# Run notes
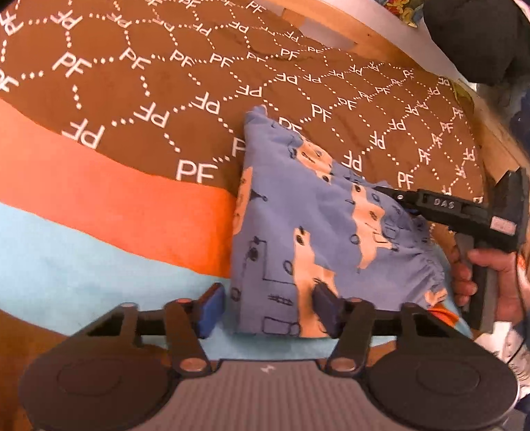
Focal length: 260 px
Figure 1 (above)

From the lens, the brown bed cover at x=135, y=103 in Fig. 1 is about nineteen centimetres away.
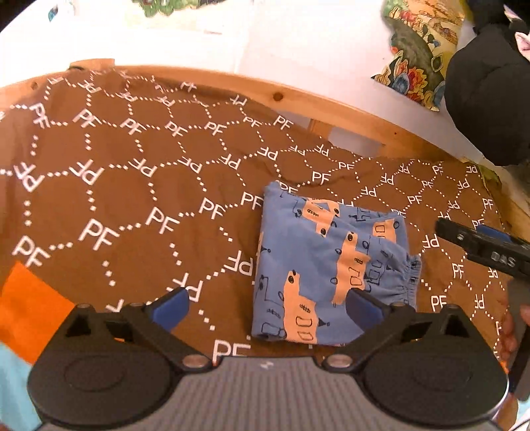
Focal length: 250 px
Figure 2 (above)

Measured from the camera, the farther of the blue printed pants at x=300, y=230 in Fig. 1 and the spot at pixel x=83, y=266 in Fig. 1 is the blue printed pants at x=300, y=230 in Fig. 1.
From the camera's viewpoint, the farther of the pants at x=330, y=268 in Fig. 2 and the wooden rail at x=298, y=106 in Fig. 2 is the wooden rail.
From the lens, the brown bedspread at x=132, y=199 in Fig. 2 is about twenty-two centimetres away.
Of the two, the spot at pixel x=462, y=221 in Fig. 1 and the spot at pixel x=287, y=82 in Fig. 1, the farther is the spot at pixel x=287, y=82 in Fig. 1.
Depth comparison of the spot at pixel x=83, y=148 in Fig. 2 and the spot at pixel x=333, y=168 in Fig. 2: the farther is the spot at pixel x=333, y=168 in Fig. 2.
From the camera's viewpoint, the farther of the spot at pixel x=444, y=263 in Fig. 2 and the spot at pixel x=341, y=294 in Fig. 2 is the spot at pixel x=444, y=263 in Fig. 2.
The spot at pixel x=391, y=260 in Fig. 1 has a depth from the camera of twenty centimetres.
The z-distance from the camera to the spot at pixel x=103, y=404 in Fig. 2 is four centimetres.
